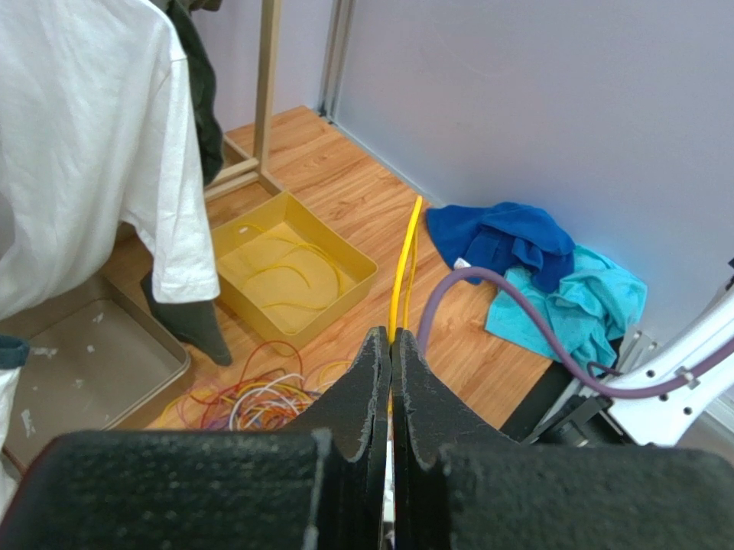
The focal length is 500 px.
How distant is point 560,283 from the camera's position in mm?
760

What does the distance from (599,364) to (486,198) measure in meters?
0.361

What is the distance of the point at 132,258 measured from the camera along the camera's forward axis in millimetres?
723

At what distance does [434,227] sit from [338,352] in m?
0.311

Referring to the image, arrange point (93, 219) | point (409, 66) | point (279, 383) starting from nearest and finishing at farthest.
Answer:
1. point (93, 219)
2. point (279, 383)
3. point (409, 66)

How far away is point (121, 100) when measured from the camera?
0.376 metres

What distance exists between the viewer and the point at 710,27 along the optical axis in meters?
0.570

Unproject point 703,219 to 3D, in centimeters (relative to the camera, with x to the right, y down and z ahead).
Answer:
(47.6, -7.9, 67.2)

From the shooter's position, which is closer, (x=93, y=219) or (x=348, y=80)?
(x=93, y=219)

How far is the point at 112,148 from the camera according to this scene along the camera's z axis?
15.90 inches

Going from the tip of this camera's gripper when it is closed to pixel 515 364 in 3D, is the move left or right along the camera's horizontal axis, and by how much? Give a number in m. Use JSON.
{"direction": "right", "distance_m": 0.218}

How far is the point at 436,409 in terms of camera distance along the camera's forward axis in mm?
85

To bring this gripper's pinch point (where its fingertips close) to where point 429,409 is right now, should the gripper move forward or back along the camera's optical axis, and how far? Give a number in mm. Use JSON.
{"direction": "back", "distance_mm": 64}

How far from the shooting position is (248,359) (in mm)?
659

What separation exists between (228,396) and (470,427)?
1.936 feet

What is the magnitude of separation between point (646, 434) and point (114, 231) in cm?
49.3

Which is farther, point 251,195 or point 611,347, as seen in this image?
point 251,195

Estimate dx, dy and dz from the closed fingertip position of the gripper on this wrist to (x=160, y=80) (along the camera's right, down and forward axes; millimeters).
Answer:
(-153, -157, 209)

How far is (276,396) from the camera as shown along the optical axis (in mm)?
633

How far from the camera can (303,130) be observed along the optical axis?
99.5 cm

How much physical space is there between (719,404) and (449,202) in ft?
1.910

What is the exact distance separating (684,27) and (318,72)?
26.03 inches

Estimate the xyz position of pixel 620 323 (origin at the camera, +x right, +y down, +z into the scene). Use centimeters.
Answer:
(38.8, 7.4, 73.6)

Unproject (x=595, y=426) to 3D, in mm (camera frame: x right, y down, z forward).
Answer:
(180, 119, 377)

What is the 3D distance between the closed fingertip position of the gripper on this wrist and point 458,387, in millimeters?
576

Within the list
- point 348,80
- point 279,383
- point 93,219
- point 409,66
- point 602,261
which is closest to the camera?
point 93,219
